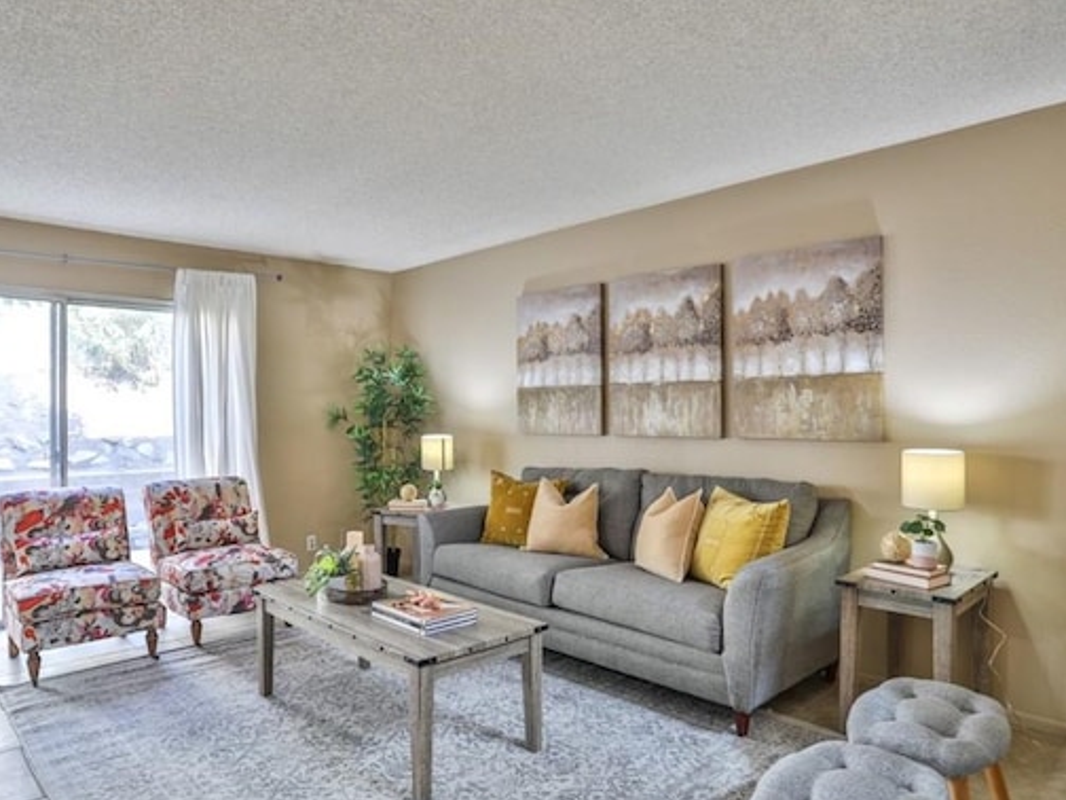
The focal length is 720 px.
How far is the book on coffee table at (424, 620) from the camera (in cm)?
268.8
